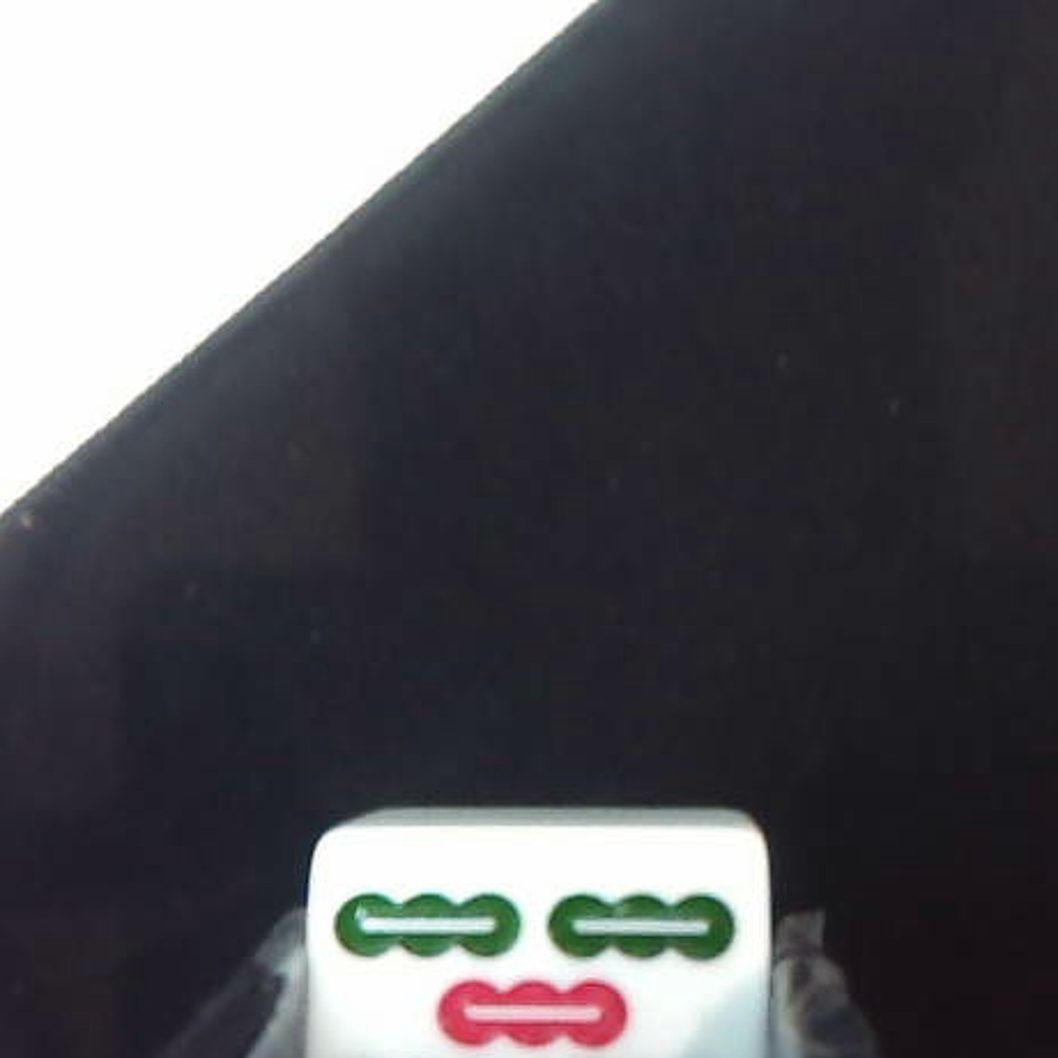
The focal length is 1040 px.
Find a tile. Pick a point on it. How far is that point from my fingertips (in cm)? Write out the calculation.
Where the fingertips would meet: at (540, 973), depth ≈ 9.5 cm
Tile: at (534, 967), depth ≈ 10.1 cm
Ahead = object depth - fingertip depth = 10.1 - 9.5 = 0.6 cm
Right of the fingertips ≈ -0.1 cm
Down from the fingertips ≈ 0.2 cm
Distance = √(ahead² + right² + down²) = √(0.6² + (-0.1)² + 0.2²) = 0.6 cm
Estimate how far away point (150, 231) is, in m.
0.123
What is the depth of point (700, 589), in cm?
12.4
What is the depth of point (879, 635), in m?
0.125
